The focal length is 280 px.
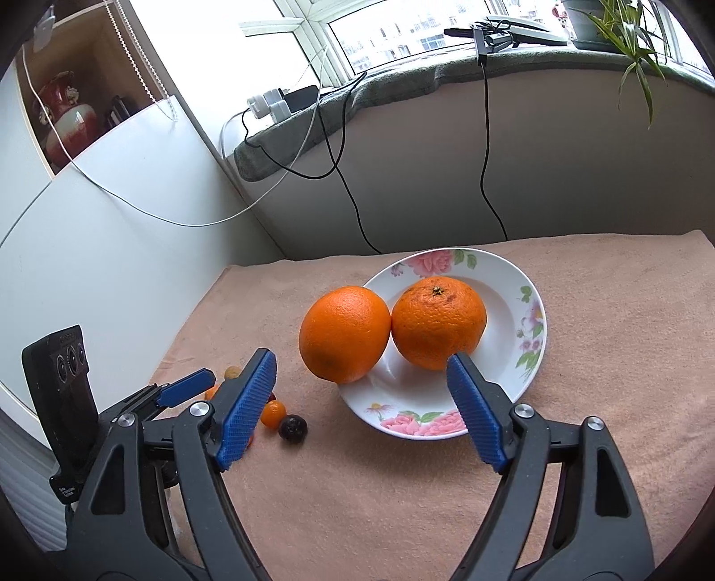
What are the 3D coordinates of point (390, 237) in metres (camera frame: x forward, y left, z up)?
(0.502, -0.058, 0.083)

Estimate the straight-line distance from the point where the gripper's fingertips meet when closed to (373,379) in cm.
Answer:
10.0

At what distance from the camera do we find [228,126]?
0.50 meters

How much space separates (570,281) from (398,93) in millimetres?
314

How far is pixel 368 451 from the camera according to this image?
0.19 m

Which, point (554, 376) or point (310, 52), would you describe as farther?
point (310, 52)

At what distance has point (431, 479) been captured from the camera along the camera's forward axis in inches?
5.99

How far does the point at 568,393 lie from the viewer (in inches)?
5.79

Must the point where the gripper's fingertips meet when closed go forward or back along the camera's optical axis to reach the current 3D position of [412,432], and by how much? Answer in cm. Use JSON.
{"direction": "forward", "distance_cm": 3.0}

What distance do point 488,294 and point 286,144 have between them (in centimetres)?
40.1

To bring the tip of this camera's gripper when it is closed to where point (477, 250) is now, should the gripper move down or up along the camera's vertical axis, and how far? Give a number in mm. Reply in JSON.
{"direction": "up", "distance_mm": 66}

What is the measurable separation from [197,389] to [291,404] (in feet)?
0.31

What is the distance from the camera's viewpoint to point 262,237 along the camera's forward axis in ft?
2.06

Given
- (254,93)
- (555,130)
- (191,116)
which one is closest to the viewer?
(555,130)

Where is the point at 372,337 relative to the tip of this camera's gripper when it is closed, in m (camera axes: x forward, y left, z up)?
(0.054, -0.008, -0.001)

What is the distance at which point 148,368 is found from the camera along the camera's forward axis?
36.5 cm

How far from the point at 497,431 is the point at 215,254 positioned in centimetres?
57.0

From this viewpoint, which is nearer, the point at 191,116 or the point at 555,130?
the point at 555,130

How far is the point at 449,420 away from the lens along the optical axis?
15.9 cm

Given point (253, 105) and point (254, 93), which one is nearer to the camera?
point (253, 105)

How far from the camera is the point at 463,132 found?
1.040ft

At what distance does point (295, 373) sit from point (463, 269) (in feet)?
0.66

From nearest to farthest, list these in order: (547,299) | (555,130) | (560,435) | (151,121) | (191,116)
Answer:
(560,435)
(547,299)
(555,130)
(151,121)
(191,116)

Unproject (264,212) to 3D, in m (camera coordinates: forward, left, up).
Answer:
(0.583, 0.214, 0.158)

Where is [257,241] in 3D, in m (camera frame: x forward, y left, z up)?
(0.613, 0.238, 0.097)

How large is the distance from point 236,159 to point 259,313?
329 mm

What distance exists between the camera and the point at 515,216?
37.9cm
